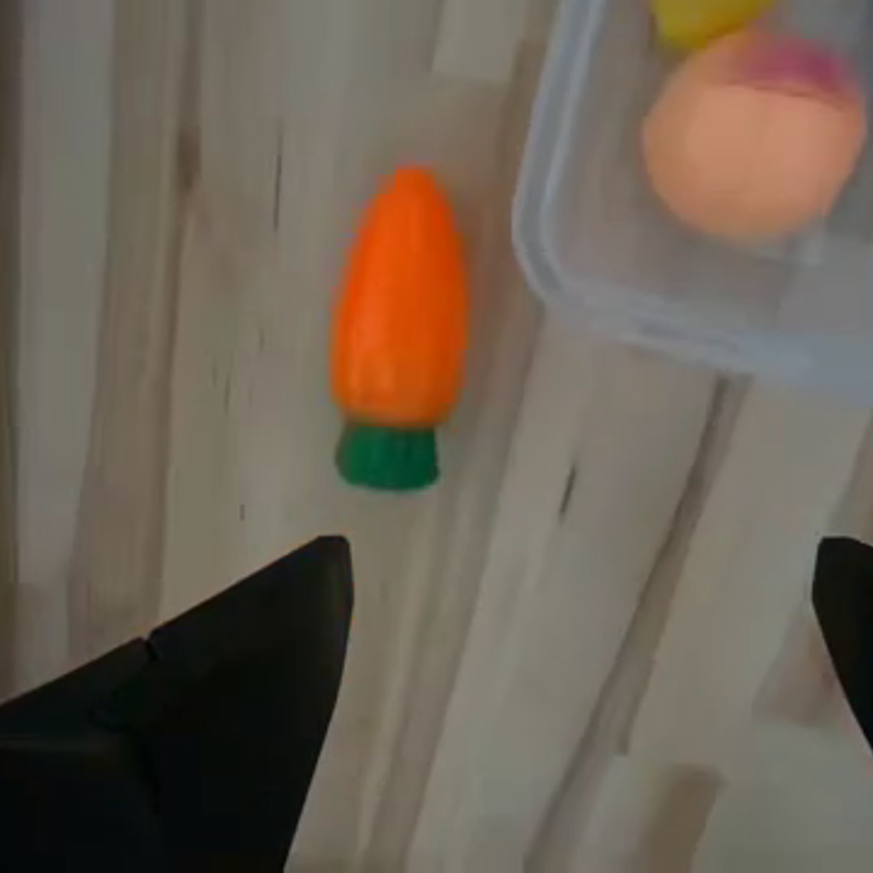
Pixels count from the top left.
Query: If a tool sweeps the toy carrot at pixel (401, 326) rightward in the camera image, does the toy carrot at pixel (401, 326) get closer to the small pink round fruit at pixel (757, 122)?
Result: yes
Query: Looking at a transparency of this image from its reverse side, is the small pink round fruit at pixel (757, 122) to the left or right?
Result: left
